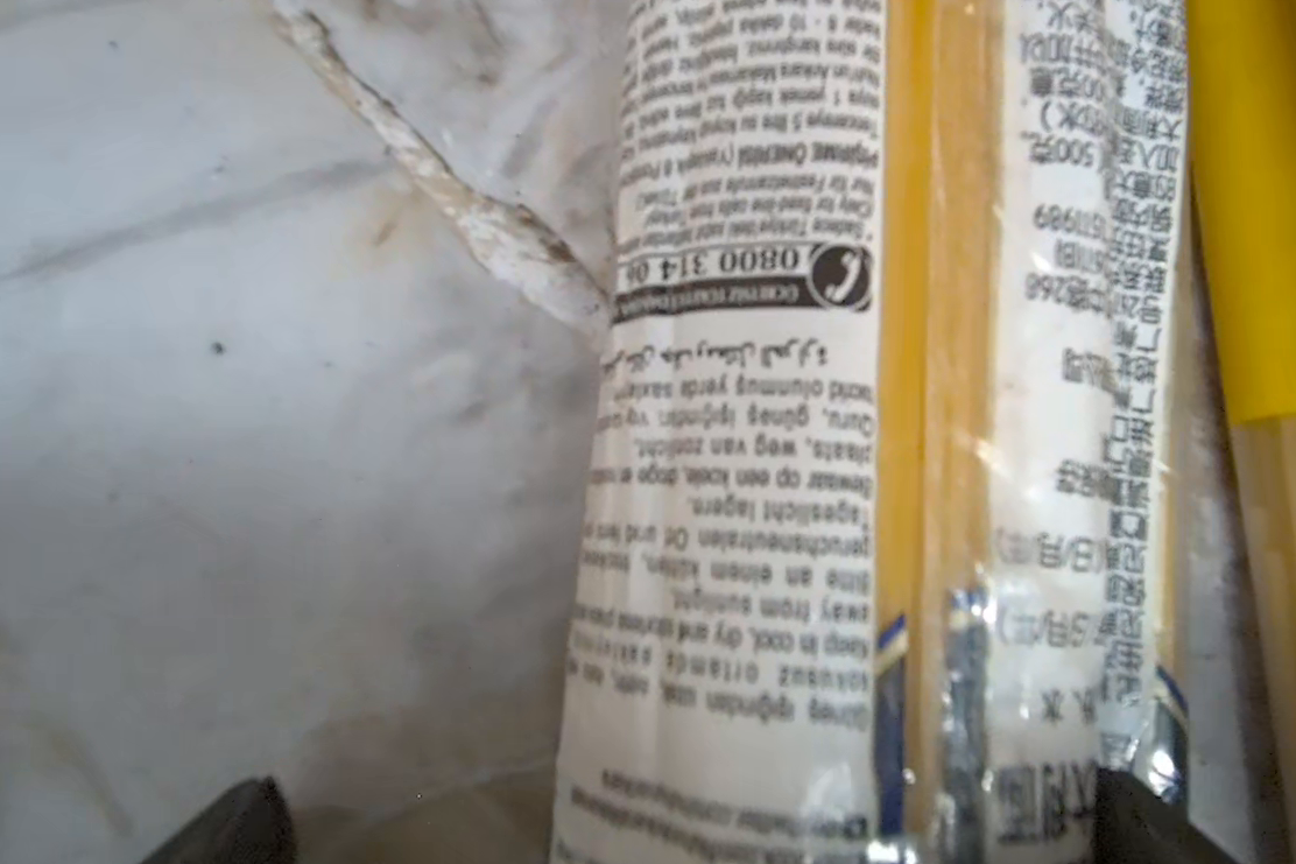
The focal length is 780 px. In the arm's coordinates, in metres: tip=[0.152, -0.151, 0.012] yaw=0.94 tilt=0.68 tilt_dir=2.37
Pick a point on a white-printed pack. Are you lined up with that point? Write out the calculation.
White-printed pack: pixel (745, 373)
Spot straight below the gripper: (680, 836)
Offset right in the image ≈ 0.005 m
Offset up in the image ≈ 0.049 m
Image right, in the arm's axes = (cos(yaw), sin(yaw)) = (cos(0.94), sin(0.94)) = (0.590, 0.808)
Image up, in the arm's axes = (-sin(yaw), cos(yaw)) = (-0.808, 0.590)
Move = offset right × image right + offset up × image up = 0.005 × (0.590, 0.808) + 0.049 × (-0.808, 0.590) = (-0.037, 0.033) m
New position = tip + move = (0.152, -0.151) + (-0.037, 0.033) = (0.115, -0.118) m
Distance to move = √((-0.037)² + 0.033²) = 0.050 m
Lined up (within 0.02 m)? 0.050 ≥ 0.02, so no
